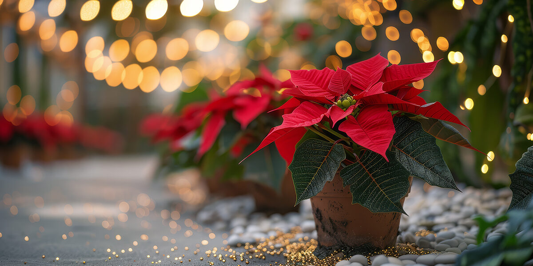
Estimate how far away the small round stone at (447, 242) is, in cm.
53.3
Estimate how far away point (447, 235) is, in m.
0.590
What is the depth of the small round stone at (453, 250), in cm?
49.5
